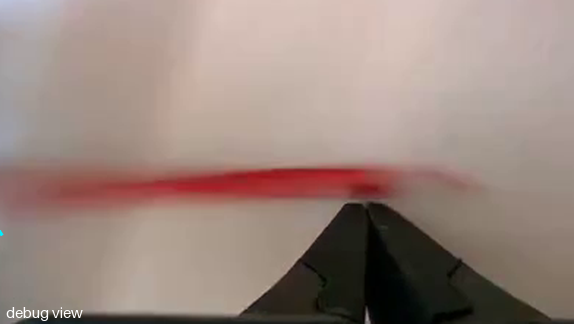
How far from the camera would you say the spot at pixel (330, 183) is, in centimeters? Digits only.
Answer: 11.0
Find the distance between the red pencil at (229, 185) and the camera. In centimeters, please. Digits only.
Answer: 11.9
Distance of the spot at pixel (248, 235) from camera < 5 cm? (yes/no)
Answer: No.
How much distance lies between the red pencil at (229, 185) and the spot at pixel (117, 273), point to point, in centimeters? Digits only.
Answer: 4.0
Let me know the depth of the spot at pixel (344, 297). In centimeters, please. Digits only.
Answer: 6.3
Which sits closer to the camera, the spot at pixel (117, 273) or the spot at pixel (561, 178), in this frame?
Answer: spot at pixel (561, 178)
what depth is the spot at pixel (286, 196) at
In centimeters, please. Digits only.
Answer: 11.4
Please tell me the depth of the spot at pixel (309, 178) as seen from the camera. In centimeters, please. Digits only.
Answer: 11.2
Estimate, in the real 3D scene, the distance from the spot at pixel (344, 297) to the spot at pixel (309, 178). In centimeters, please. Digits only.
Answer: 5.1
